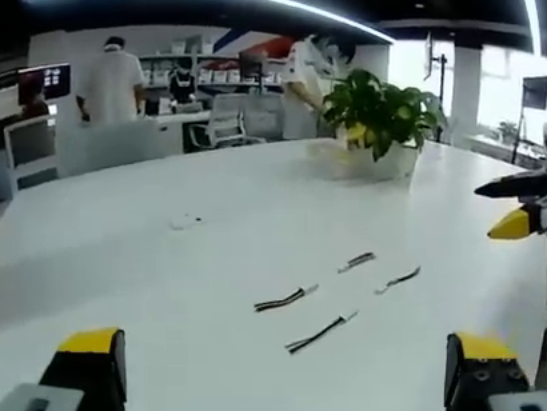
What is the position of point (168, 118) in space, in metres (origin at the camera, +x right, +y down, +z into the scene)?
(-1.263, -1.035, 3.095)

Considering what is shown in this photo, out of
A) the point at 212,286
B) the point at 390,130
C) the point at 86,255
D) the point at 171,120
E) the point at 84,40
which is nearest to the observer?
the point at 212,286

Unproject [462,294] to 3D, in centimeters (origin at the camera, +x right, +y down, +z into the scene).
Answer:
(26.1, 12.5, 31.4)

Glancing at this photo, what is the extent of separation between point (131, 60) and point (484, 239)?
270.9 cm

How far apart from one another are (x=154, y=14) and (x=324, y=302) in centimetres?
627.3

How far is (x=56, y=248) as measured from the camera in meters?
0.407

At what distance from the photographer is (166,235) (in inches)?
18.66

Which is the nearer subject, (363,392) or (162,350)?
(363,392)

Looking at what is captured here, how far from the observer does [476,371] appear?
63 millimetres

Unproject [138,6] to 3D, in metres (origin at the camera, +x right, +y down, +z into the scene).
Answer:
(-2.697, -3.812, 3.955)

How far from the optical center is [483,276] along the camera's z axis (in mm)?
344

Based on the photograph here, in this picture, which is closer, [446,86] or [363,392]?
[363,392]

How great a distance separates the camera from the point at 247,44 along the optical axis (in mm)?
5813

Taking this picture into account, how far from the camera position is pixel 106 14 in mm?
3837

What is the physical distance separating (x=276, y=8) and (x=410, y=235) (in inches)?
237.72

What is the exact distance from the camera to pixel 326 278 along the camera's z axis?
37.1 centimetres

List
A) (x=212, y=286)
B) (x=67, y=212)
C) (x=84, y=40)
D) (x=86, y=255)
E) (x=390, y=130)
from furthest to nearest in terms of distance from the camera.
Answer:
(x=84, y=40) → (x=390, y=130) → (x=67, y=212) → (x=86, y=255) → (x=212, y=286)

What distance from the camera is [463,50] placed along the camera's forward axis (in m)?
3.984

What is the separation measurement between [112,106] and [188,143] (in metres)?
1.150

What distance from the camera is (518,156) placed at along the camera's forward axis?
223.3cm

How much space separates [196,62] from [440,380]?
644.6 cm

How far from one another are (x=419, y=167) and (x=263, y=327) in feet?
3.124
